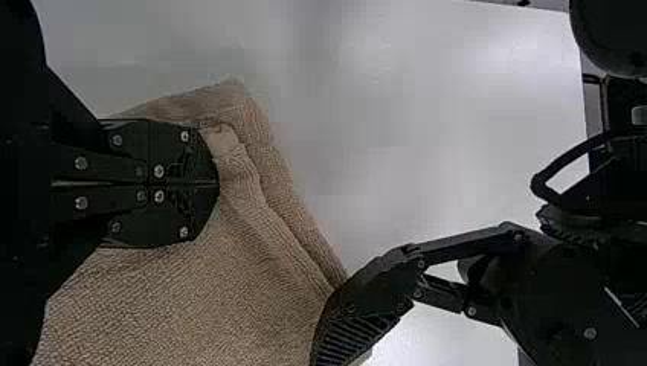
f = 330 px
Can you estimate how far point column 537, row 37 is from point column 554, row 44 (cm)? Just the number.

4.4

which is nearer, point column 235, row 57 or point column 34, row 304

point column 34, row 304

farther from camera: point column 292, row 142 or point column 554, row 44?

point column 554, row 44

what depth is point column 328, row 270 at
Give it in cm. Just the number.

22.5

